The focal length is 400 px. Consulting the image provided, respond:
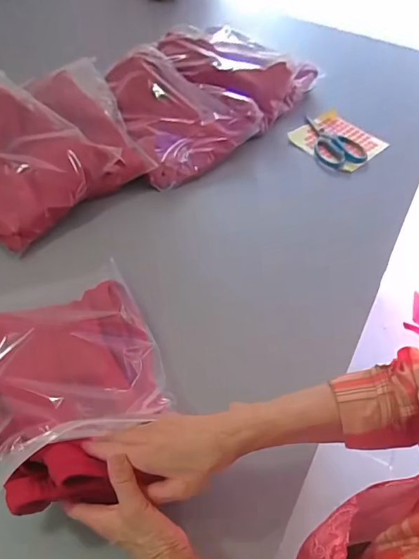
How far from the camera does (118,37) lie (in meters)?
1.28

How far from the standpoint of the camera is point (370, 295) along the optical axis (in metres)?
0.73

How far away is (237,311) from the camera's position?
0.73 meters

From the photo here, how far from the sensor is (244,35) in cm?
112.1

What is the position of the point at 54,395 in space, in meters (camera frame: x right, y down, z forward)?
(-0.160, 0.121, 0.383)

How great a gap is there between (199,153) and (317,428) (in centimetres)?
59.7

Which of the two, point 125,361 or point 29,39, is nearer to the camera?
point 125,361

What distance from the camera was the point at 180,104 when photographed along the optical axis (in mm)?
854

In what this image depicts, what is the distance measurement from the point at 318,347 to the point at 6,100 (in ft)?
2.28

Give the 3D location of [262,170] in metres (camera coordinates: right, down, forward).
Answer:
(0.096, -0.191, 0.855)

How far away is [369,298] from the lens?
28.51 inches

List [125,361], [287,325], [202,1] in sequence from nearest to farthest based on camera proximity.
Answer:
[125,361] → [287,325] → [202,1]

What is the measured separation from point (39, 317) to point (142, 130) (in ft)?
1.46

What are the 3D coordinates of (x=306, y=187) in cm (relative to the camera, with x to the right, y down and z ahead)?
(18.1, -15.7, 84.9)

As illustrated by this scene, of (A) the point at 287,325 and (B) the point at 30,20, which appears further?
(B) the point at 30,20

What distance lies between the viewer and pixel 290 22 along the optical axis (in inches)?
46.57

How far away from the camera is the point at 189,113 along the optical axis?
850mm

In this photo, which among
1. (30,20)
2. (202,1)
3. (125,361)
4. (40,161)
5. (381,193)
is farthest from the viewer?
(202,1)

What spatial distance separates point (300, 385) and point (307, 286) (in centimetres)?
18.7

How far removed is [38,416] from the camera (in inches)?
14.21

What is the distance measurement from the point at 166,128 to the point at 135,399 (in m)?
0.57

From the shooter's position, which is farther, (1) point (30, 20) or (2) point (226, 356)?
(1) point (30, 20)

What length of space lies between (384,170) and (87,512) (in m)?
0.82
